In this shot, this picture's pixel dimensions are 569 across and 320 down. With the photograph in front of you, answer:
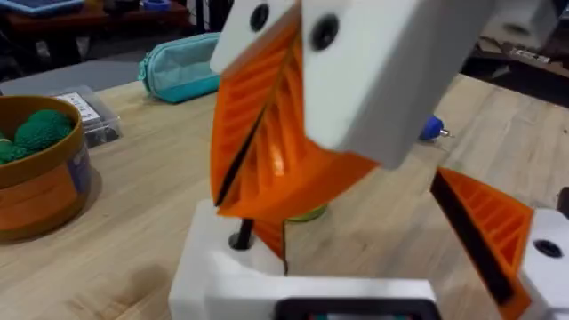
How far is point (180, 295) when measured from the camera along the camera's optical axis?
107 mm

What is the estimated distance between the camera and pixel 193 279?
0.364 ft

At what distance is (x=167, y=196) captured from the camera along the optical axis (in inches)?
15.57

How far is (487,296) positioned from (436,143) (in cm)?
29.8

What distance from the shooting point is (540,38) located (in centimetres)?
11.4

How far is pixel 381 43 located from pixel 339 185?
50 mm

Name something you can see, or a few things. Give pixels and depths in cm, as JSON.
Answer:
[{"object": "bucket", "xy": [40, 169], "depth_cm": 28.8}]

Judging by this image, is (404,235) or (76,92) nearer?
(404,235)

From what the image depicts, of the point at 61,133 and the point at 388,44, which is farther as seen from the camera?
the point at 61,133

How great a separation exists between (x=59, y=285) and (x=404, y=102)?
33.3 cm

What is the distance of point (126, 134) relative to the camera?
0.489 meters

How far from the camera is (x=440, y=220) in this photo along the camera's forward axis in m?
0.410

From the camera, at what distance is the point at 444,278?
0.342 m

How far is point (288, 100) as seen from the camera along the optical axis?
0.408 ft

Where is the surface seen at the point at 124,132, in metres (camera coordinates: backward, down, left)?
(-0.495, -0.048, 0.241)

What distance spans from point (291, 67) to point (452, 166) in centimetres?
47.1

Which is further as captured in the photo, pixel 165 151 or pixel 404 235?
pixel 165 151

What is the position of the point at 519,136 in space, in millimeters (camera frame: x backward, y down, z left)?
(-620, -51, -456)
